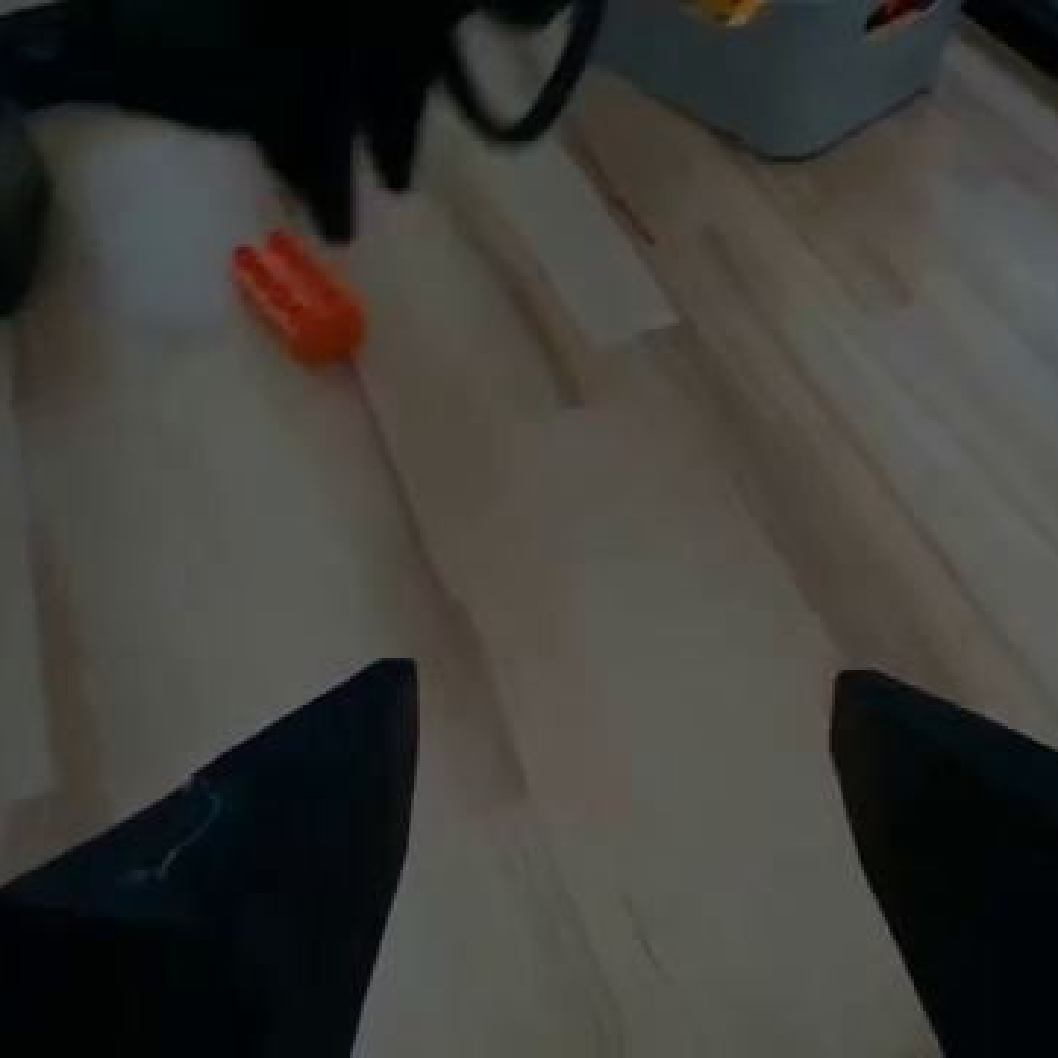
Determine the physical width of the orange brick at [298, 295].
0.035 meters

The orange brick at [298, 295] is how far from the camera?
0.397 meters

